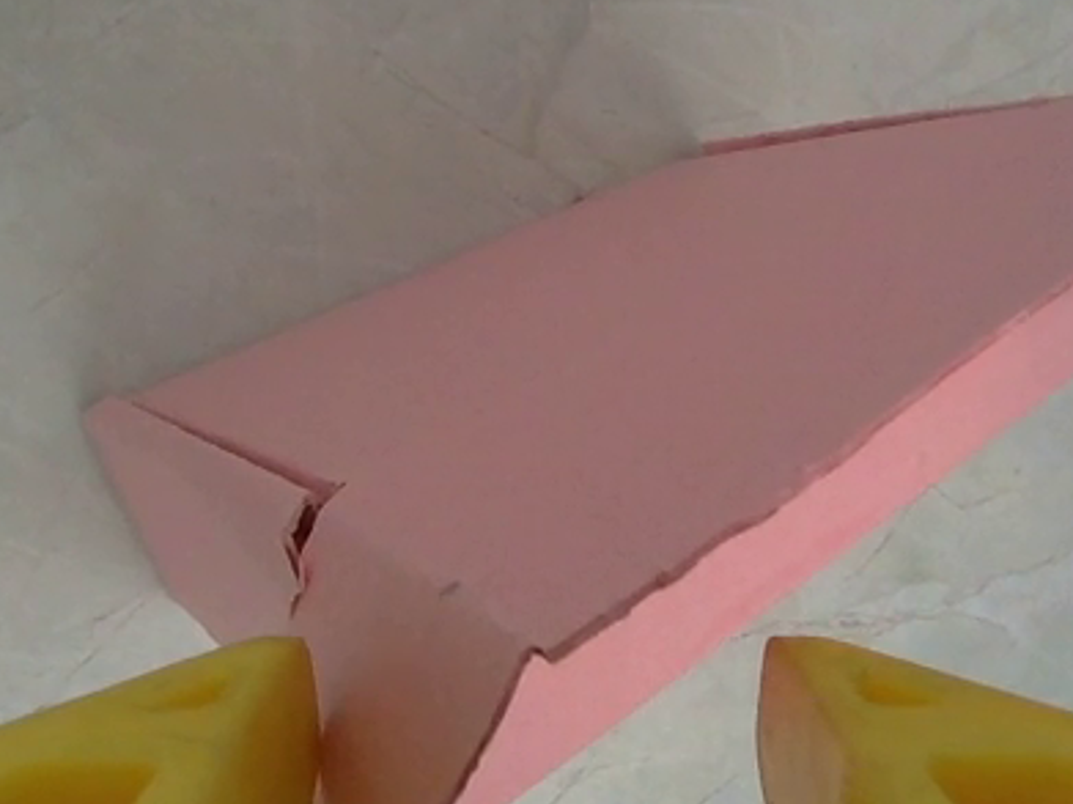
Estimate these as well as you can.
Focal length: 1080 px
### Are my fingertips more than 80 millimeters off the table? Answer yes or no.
yes

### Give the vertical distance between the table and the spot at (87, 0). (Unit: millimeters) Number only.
0

